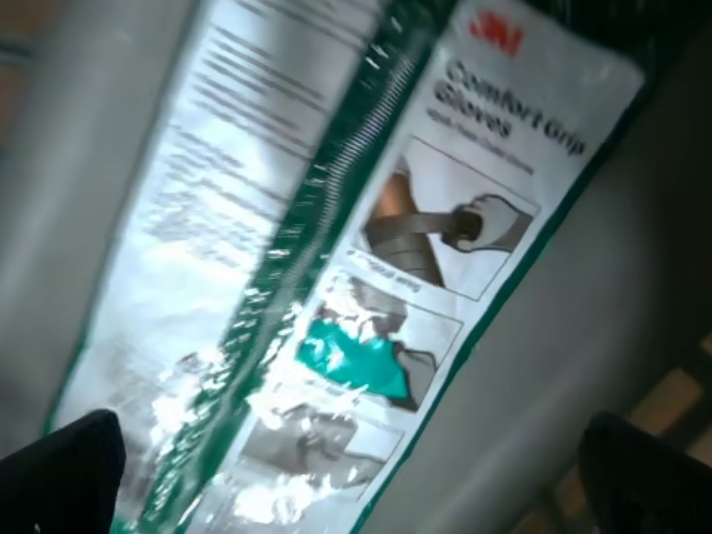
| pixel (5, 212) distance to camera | 16.8 cm |
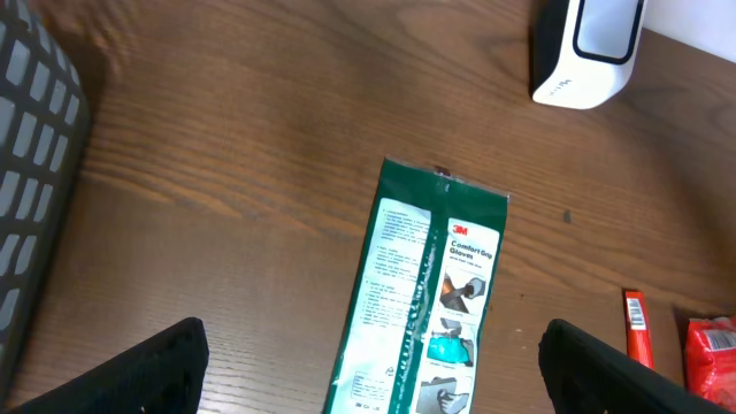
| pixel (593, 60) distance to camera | 37.2 cm |
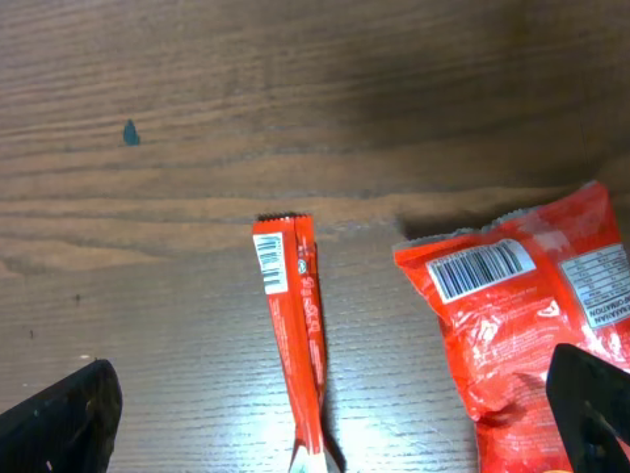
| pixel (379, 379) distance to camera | 23.1 cm |
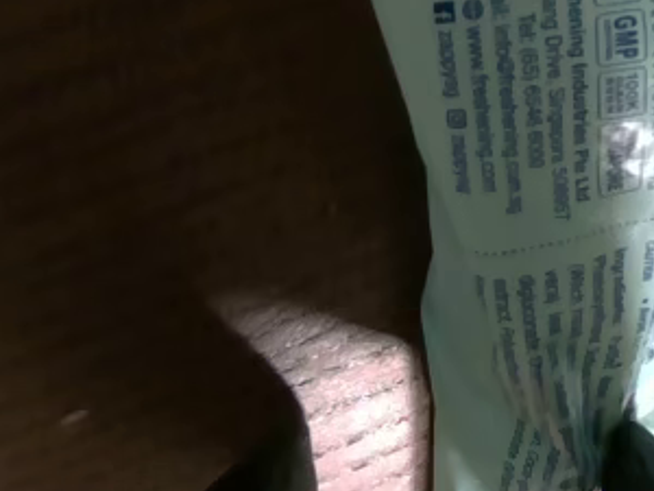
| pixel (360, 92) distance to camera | 8.1 cm |
